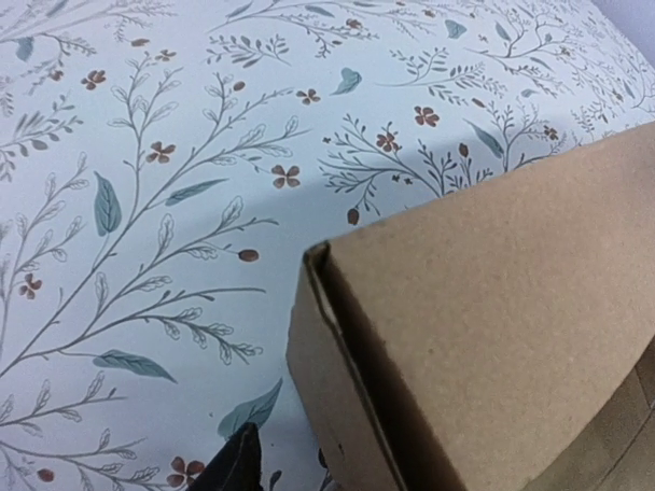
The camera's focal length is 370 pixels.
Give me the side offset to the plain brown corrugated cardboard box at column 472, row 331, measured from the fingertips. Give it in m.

right by 0.020

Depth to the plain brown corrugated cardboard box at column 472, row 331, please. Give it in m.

0.053

